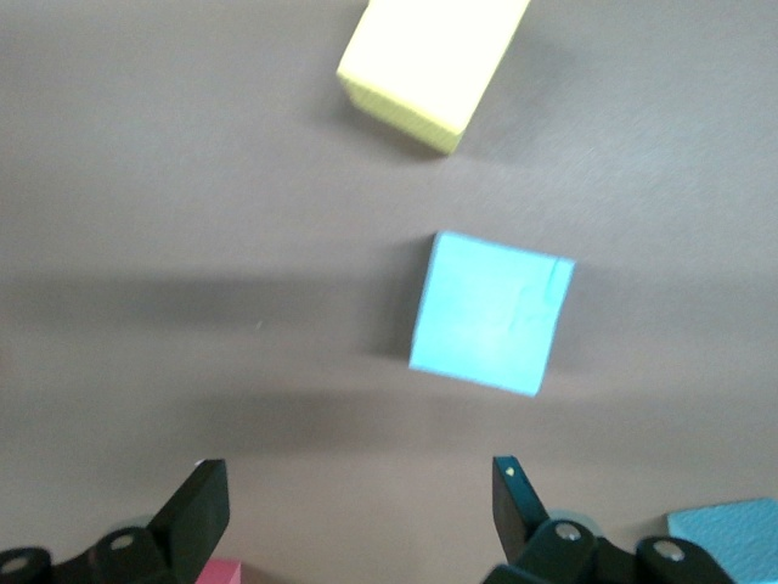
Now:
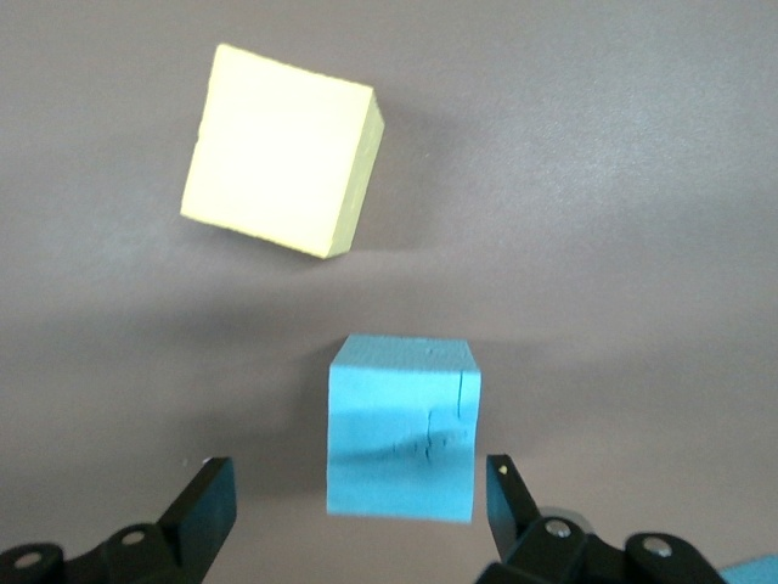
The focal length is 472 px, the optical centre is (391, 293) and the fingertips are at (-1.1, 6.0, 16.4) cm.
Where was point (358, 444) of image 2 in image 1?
[451, 308]
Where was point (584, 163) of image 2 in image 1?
[677, 116]
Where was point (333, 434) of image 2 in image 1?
[430, 297]
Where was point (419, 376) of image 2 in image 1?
[520, 255]
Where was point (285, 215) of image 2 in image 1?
[432, 89]
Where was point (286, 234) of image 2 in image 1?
[429, 105]
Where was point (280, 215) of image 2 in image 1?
[428, 89]
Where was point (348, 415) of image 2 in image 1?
[448, 280]
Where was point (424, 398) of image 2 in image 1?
[520, 276]
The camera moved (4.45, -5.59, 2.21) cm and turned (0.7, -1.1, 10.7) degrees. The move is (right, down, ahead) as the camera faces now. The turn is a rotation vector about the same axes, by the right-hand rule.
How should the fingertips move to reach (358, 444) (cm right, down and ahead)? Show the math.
In image 1: (451, 308)
Lens distortion: small
Corrected for the turn = (451, 308) rotated by (-0.7, 1.1, -10.7) degrees = (462, 302)
Disparity in y = 302 - 444 = -142 px
Pixels from centre = 302 - 293 = 9 px
Depth = (focal length × move down - pixels from centre × move ahead) / disparity = (472 × (-5.59) - 9 × 2.21) / (-142) = (-2638.48 - 19.89) / (-142) = -2658.37 / (-142) = 18.7 cm
Right of the camera = (x - centre x) × depth / focal length = (358 - 391) × 18.7 / 472 = -1.3 cm
Down from the camera = (y - centre y) × depth / focal length = (444 - 293) × 18.7 / 472 = 6.0 cm
Offset = (right, down, depth) - fingertips = (-1.3, 6.0, 18.7) - (-1.1, 6.0, 16.4) = (-0.2, 0.0, 2.3) cm
Between the fingers? no
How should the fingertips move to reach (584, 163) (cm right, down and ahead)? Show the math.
In image 1: (677, 116)
Lens distortion: small
Corrected for the turn = (677, 116) rotated by (-0.7, 1.1, -10.7) degrees = (650, 70)
Disparity in y = 70 - 163 = -93 px
Pixels from centre = 70 - 293 = -223 px
Depth = (focal length × move down - pixels from centre × move ahead) / disparity = (472 × (-5.59) - (-223) × 2.21) / (-93) = (-2638.48 - (-492.83)) / (-93) = -2145.65 / (-93) = 23.1 cm
Right of the camera = (x - centre x) × depth / focal length = (584 - 391) × 23.1 / 472 = 9.4 cm
Down from the camera = (y - centre y) × depth / focal length = (163 - 293) × 23.1 / 472 = -6.4 cm
Offset = (right, down, depth) - fingertips = (9.4, -6.4, 23.1) - (-1.1, 6.0, 16.4) = (10.5, -12.4, 6.7) cm
Between the fingers? no
